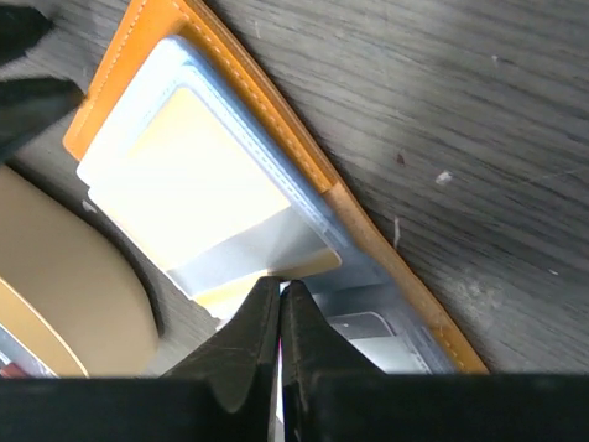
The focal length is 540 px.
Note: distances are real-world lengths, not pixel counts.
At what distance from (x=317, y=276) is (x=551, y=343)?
2.16 inches

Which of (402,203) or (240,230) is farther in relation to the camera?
(240,230)

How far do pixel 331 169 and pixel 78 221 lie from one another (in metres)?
0.157

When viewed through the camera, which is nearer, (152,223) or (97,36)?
(97,36)

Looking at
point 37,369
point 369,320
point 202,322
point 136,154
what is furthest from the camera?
point 37,369

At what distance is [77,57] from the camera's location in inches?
6.14

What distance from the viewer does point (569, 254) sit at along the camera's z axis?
9.3 cm

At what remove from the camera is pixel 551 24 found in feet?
0.239

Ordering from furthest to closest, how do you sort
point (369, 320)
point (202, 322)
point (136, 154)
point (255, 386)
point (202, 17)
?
point (202, 322) > point (136, 154) > point (369, 320) > point (202, 17) > point (255, 386)

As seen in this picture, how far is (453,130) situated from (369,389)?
2.71 inches

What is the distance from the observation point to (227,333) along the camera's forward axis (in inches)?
3.97

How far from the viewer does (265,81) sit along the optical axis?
0.111 m

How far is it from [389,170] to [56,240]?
0.166 meters

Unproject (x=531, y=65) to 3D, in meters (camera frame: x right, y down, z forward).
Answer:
(0.034, -0.023, 0.078)

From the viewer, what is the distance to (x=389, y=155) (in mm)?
105

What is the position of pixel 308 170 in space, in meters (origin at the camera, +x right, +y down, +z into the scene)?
(0.003, -0.011, 0.115)

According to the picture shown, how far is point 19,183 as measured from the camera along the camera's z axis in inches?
9.48

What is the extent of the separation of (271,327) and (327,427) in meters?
0.074

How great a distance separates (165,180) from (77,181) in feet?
0.284

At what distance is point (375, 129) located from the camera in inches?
4.07

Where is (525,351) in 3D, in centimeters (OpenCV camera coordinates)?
(5.0, 2.8, 11.5)

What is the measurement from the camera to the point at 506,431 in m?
0.032

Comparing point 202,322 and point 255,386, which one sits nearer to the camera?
point 255,386
